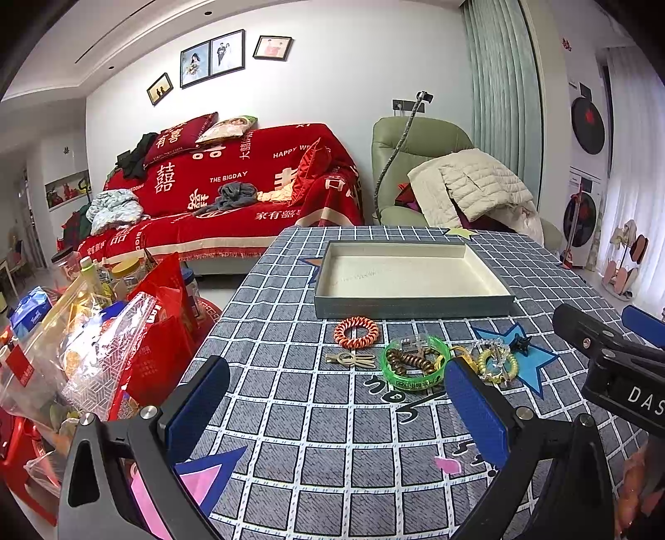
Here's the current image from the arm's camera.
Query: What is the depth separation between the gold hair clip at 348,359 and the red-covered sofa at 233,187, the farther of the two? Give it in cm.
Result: 115.2
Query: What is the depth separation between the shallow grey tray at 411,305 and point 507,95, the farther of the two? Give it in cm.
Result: 68.0
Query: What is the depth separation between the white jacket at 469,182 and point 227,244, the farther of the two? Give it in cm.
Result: 44.7
